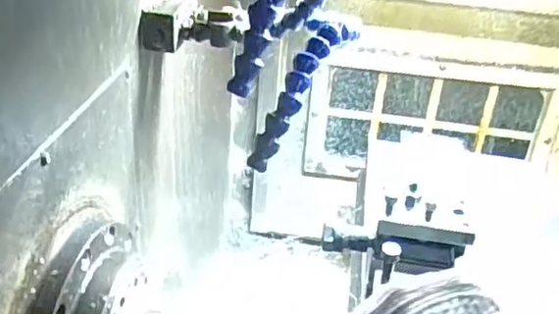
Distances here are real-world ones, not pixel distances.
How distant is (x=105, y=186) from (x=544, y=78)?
2.718 feet

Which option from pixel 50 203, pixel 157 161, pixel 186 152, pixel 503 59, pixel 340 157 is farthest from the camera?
pixel 340 157

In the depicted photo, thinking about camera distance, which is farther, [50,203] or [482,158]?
[482,158]

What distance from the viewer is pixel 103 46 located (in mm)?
461

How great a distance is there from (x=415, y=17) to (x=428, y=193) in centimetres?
33.5

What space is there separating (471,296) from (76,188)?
28.3cm

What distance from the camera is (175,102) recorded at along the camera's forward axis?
69.2 centimetres

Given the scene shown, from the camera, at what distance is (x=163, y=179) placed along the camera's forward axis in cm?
68.2

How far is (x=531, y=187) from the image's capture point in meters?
1.108

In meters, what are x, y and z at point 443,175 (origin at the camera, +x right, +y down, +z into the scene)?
(0.308, 0.034, 1.117)

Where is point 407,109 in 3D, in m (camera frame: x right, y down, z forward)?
(0.233, -0.087, 1.084)

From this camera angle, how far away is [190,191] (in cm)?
83.2

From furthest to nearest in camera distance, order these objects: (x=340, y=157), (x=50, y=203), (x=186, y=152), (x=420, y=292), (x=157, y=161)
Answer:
(x=340, y=157) > (x=186, y=152) > (x=157, y=161) > (x=50, y=203) > (x=420, y=292)

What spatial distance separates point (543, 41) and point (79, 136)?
33.17 inches

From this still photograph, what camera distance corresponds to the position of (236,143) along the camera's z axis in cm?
110.6

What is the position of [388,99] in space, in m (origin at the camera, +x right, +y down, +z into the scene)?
(0.199, -0.105, 1.085)

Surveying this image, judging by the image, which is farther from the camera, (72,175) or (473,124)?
(473,124)

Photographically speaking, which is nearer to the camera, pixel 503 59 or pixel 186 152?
pixel 186 152

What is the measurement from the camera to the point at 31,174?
1.216 ft

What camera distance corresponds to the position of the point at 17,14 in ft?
1.102

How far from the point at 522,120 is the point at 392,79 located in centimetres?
24.4

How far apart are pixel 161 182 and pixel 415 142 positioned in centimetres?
57.4

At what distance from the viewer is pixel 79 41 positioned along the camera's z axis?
41.6cm
